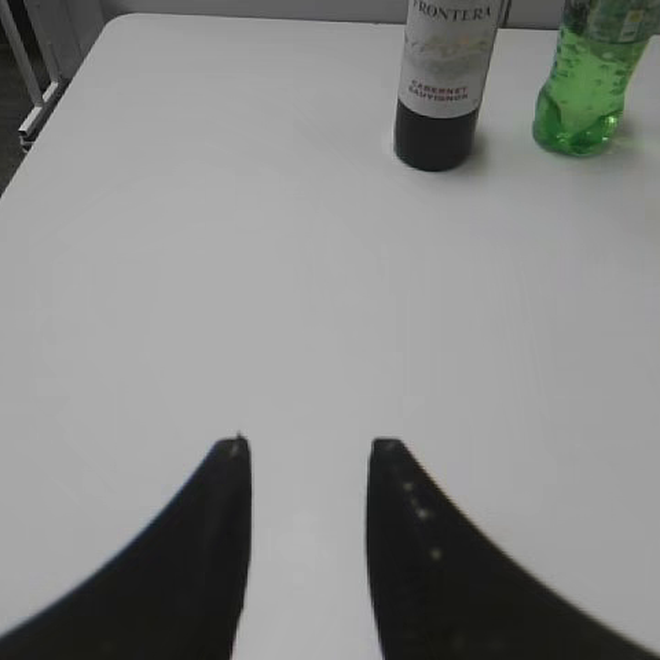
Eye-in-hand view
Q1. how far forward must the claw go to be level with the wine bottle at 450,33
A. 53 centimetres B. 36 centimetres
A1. B

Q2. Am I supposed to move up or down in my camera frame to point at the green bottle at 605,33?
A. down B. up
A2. B

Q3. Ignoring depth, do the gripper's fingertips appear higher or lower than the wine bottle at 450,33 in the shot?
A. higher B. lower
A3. B

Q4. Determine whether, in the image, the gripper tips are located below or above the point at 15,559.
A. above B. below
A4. A

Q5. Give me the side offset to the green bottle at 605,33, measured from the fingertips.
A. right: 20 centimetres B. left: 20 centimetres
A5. A

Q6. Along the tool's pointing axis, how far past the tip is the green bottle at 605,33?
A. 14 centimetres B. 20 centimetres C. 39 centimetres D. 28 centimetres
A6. C

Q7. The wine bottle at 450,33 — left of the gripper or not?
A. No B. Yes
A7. A

